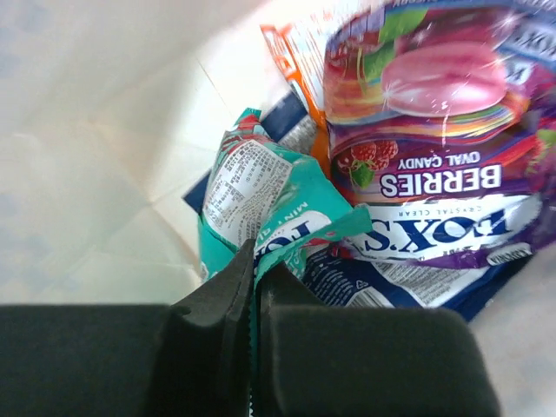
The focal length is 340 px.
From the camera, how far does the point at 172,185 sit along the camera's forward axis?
299 millimetres

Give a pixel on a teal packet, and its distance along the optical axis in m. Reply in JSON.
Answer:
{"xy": [260, 191], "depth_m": 0.151}

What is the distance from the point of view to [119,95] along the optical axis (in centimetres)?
30.2

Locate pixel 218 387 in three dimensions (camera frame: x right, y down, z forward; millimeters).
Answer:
(-10, 31, 58)

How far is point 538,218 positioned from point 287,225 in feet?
0.420

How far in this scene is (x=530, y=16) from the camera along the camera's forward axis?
5.32 inches

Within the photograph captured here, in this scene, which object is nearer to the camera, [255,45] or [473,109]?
[473,109]

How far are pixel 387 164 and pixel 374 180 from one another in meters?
0.010

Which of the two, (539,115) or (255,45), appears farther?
(255,45)

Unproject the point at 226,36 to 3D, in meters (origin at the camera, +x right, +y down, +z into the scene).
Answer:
(-0.042, -0.145, 0.286)

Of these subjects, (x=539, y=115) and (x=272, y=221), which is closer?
(x=272, y=221)

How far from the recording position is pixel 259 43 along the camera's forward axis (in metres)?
0.284

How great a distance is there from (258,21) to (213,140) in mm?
107

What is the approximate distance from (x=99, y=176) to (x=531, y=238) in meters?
0.322

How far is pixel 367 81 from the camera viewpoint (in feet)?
0.544

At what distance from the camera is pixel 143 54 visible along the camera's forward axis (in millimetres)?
287

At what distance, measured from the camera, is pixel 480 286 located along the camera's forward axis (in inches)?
7.05

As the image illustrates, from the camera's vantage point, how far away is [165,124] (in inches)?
11.38
